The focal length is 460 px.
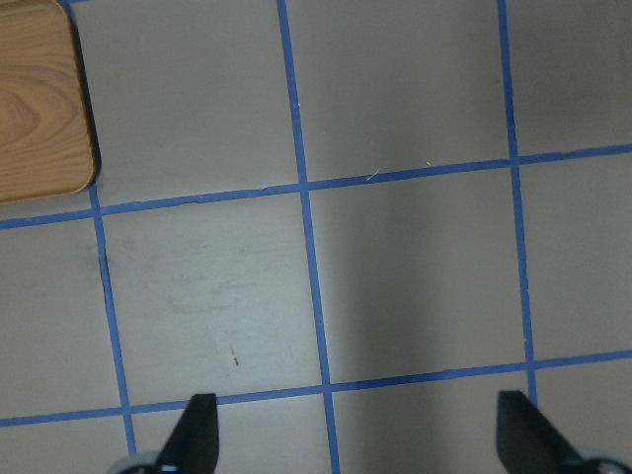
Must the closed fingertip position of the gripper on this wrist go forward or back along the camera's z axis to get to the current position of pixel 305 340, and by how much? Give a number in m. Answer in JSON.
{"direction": "forward", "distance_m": 0.375}

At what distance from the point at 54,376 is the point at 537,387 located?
572 millimetres

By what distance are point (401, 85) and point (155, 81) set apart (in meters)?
0.28

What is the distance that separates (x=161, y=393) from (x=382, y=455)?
0.898 ft

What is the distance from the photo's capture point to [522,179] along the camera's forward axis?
0.52 meters

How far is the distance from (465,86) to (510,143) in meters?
0.08

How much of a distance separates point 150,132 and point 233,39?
14.0 cm

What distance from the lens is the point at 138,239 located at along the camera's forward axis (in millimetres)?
527

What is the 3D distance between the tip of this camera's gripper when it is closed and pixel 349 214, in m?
0.37

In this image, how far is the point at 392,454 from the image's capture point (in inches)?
21.47

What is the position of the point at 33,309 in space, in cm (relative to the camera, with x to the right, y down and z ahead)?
(-33.7, 8.6, 53.5)

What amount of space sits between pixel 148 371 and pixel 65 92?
1.096ft

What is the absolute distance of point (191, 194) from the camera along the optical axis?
0.52 meters

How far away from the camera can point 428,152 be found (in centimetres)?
51.7

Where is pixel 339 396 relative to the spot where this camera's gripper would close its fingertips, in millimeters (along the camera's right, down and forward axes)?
(10, 131, 380)

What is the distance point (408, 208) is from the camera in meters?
0.52

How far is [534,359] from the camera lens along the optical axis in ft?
1.75

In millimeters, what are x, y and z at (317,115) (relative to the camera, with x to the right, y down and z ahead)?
(-3, -137, 515)

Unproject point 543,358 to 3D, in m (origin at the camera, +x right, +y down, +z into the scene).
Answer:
(0.262, 0.144, 0.535)

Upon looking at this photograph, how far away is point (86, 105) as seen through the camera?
51.7 cm

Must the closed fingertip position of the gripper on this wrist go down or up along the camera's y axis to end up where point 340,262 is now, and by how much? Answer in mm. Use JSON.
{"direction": "up", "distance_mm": 28}

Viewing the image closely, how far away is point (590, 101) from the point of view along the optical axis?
512mm
